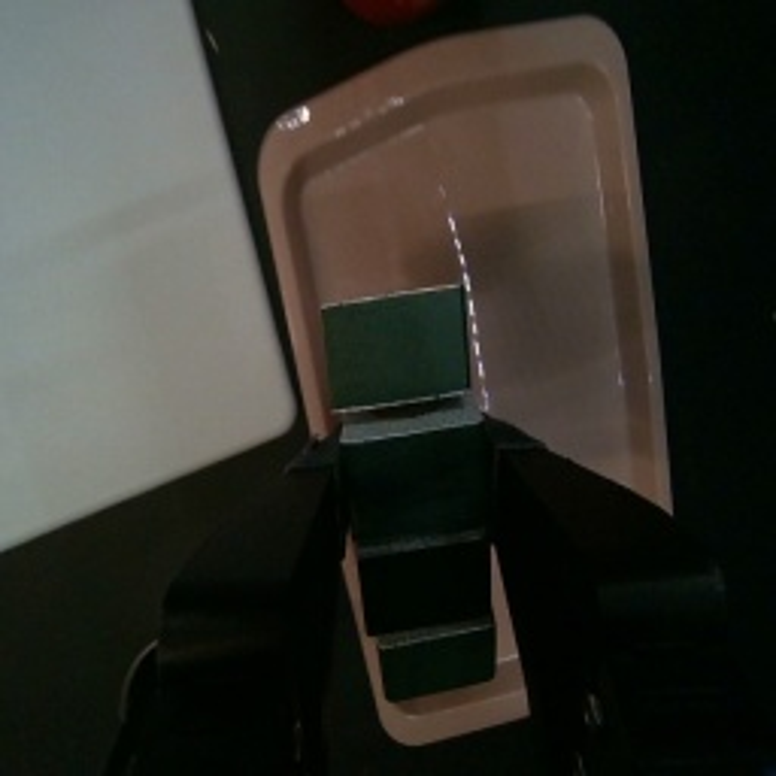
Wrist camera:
> Which one is more in the foreground, the tray at [568, 213] or the sushi at [404, 356]?
The sushi, I think.
> How long do you think the sushi at [404, 356] is? A rough figure will do.
Looks like 3 centimetres.
